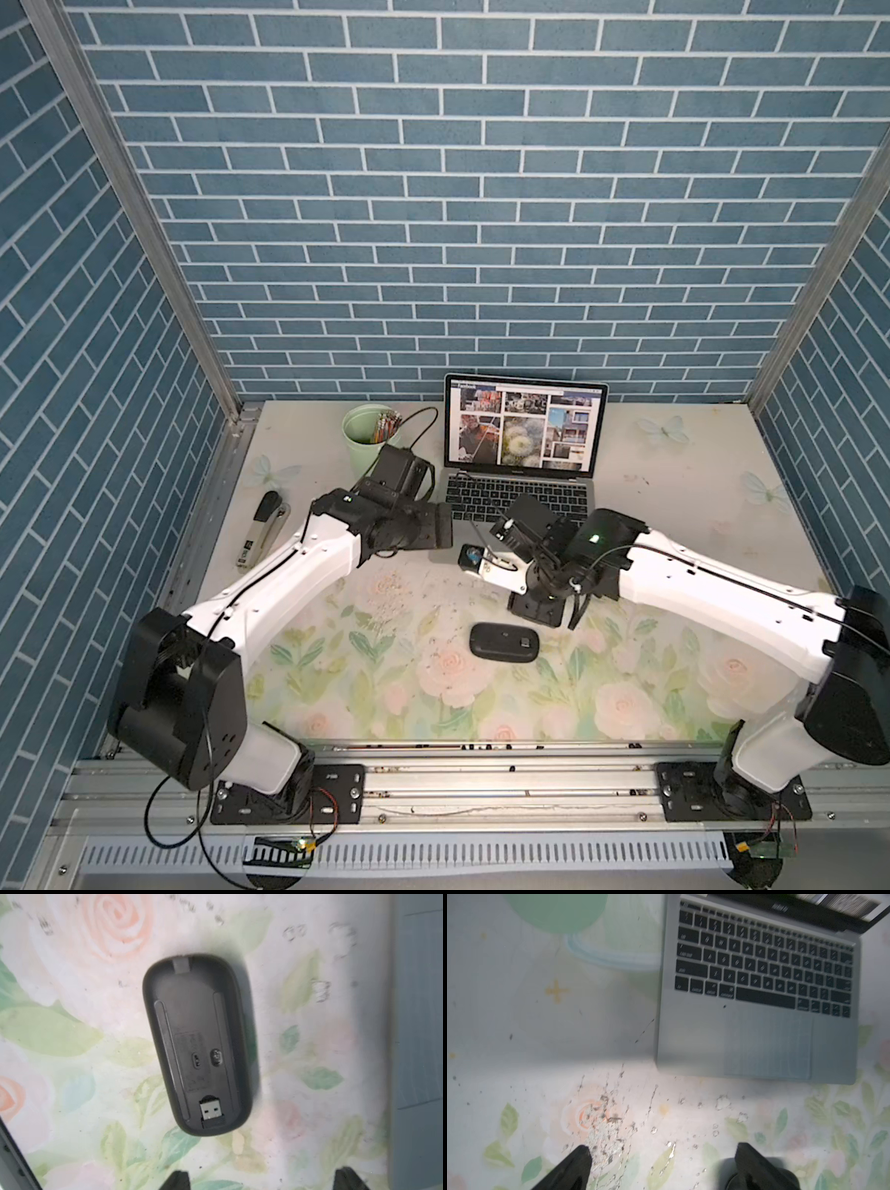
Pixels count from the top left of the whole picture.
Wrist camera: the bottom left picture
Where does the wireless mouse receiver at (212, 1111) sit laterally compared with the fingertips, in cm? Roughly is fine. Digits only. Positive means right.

-3

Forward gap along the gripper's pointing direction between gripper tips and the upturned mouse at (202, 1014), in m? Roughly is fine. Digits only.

0.07

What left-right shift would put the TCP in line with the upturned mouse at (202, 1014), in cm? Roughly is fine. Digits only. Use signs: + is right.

-3

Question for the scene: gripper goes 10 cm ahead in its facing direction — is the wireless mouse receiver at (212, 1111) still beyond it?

no

